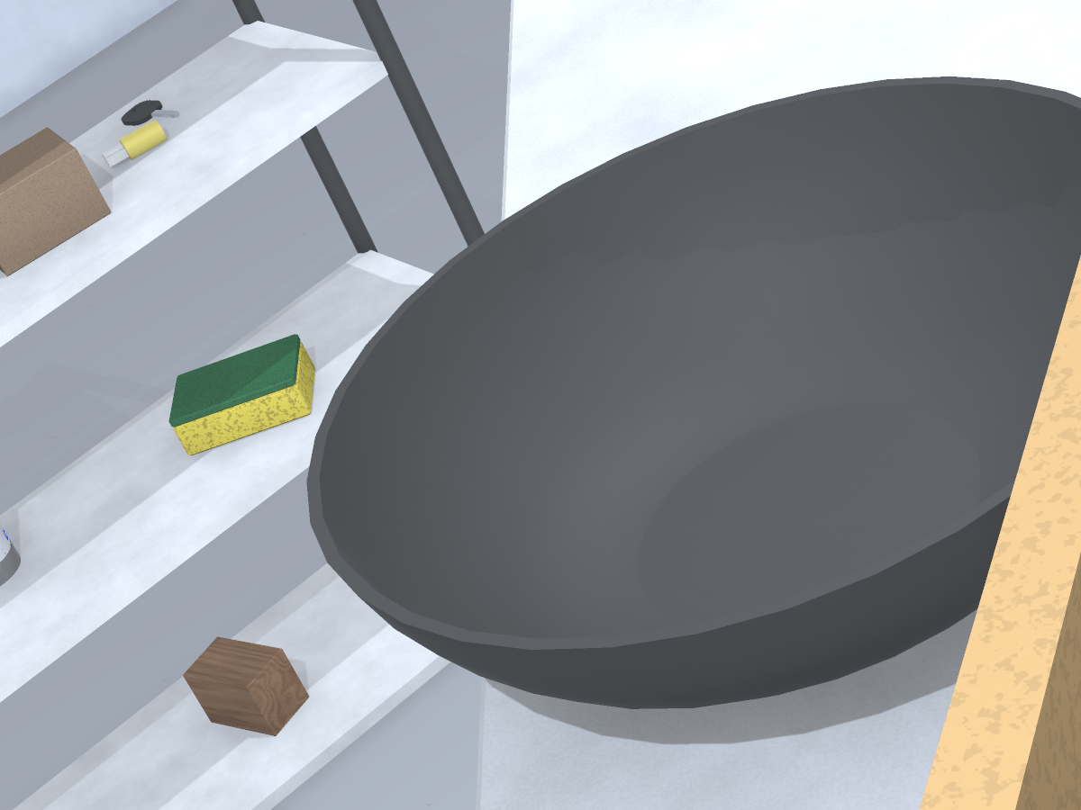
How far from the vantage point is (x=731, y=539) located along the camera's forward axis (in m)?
0.566

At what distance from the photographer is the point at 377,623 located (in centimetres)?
193.9

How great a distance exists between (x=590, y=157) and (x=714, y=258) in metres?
0.140

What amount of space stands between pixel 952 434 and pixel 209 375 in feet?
4.299

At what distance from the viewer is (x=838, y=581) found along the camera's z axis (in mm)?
455

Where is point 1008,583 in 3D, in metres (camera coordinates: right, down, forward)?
(0.062, 0.024, 0.335)

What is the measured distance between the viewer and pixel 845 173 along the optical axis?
0.610m

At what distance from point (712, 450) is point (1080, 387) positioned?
0.237 metres

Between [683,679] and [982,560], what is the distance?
59 millimetres

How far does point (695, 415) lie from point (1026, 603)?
0.279 metres

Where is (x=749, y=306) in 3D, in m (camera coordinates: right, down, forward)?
(0.051, -0.024, 0.616)

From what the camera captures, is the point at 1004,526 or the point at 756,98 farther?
the point at 756,98

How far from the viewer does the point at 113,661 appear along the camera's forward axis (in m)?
2.055

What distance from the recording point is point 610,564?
1.885ft

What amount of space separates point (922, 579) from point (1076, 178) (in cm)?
14.1

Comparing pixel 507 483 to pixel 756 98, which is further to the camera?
pixel 756 98

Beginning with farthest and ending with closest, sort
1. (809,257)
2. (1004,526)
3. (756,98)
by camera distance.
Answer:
1. (756,98)
2. (809,257)
3. (1004,526)

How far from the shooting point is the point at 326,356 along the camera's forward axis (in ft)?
6.110

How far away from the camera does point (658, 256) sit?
62.1 centimetres

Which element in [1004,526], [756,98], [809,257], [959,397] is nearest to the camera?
[1004,526]

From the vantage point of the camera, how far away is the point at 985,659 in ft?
1.066

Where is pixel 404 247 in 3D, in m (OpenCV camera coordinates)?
(-0.131, -0.152, 2.451)
